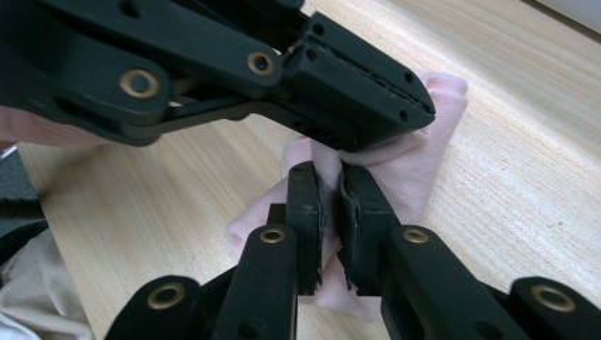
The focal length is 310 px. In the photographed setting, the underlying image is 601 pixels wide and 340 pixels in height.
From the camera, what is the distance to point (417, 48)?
0.146m

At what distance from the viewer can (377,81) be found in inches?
2.91

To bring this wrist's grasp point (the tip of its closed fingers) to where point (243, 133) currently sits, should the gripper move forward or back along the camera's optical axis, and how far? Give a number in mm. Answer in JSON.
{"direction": "forward", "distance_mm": 36}

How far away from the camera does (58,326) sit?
6.48 inches

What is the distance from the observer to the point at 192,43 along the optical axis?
0.056 m

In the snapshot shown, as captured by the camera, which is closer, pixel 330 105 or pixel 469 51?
pixel 330 105

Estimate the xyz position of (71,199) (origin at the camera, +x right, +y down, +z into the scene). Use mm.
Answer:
(-115, 15, 154)

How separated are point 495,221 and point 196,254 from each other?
11.8 centimetres

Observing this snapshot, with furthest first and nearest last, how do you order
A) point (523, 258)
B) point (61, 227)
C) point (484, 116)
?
point (61, 227)
point (484, 116)
point (523, 258)

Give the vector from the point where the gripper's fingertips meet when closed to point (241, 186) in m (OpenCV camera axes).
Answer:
(-0.035, 0.001, 0.026)

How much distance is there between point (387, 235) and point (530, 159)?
9.1cm

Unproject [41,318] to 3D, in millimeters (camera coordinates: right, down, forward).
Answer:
(-140, 81, 166)

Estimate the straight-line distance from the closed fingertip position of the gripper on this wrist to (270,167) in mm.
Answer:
35

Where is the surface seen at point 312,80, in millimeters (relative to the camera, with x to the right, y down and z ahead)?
(3, -19, 66)

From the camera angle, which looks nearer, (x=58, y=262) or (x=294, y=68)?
(x=294, y=68)

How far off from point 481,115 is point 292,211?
0.102 m

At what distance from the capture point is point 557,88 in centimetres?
12.5

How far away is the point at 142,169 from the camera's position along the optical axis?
15.2 cm

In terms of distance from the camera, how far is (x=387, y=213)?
65mm

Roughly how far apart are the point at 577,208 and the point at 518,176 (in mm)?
21

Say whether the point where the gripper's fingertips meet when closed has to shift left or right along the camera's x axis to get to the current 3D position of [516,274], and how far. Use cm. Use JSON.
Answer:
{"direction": "right", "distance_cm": 6.6}

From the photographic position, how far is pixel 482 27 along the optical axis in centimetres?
14.3

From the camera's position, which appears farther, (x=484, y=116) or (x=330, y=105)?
(x=484, y=116)

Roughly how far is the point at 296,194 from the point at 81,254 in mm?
124

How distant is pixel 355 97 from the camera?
6.9 centimetres

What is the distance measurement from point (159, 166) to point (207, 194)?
3.2cm

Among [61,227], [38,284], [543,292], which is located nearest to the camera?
[543,292]
